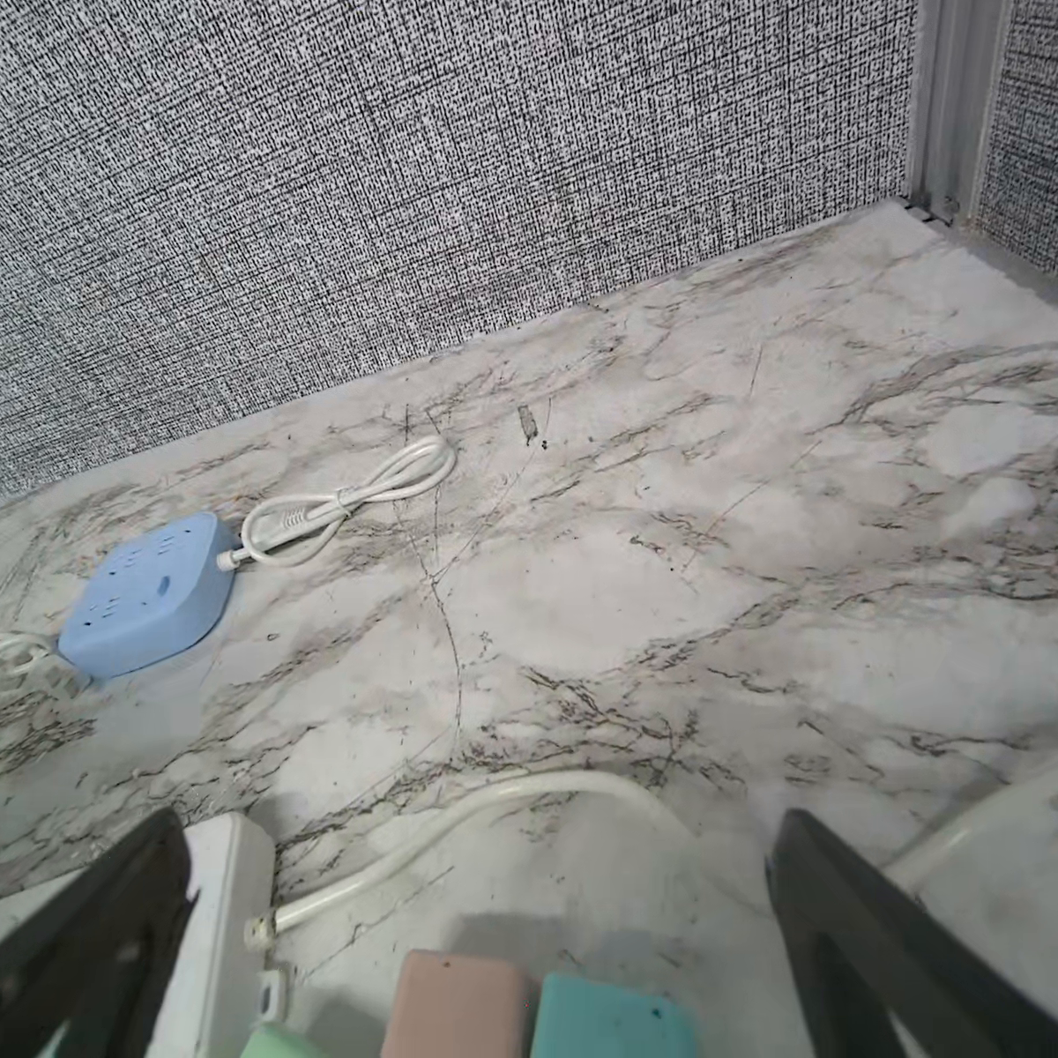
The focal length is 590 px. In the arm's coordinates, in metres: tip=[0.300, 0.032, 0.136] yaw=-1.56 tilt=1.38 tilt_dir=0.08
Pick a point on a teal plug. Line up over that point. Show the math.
Teal plug: at (616, 1017)
Spot straight below the gripper: (625, 1034)
Gap right in the image ≈ -0.002 m
Gap up in the image ≈ 0.003 m
Image right, in the arm's axes = (cos(yaw), sin(yaw)) = (cos(-1.56), sin(-1.56)) = (0.011, -1.000)
Image up, in the arm's axes = (-sin(yaw), cos(yaw)) = (1.000, 0.011)
Move = gap right × image right + gap up × image up = -0.002 × (0.011, -1.000) + 0.003 × (1.000, 0.011) = (0.003, 0.002) m
Target = tip + move = (0.300, 0.032) + (0.003, 0.002) = (0.303, 0.034) m
Distance to move = √(0.003² + 0.002²) = 0.004 m
Lined up before moving (within 0.02 m)? 0.004 < 0.02, so yes
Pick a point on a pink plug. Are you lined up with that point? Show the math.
Pink plug: at (460, 1003)
Spot straight below the gripper: (625, 1034)
Gap right in the image ≈ -0.047 m
Gap up in the image ≈ 0.010 m
Image right, in the arm's axes = (cos(yaw), sin(yaw)) = (cos(-1.56), sin(-1.56)) = (0.011, -1.000)
Image up, in the arm's axes = (-sin(yaw), cos(yaw)) = (1.000, 0.011)
Move = gap right × image right + gap up × image up = -0.047 × (0.011, -1.000) + 0.010 × (1.000, 0.011) = (0.009, 0.047) m
Target = tip + move = (0.300, 0.032) + (0.009, 0.047) = (0.309, 0.079) m
Distance to move = √(0.009² + 0.047²) = 0.048 m
Lined up (within 0.02 m)? 0.048 ≥ 0.02, so no
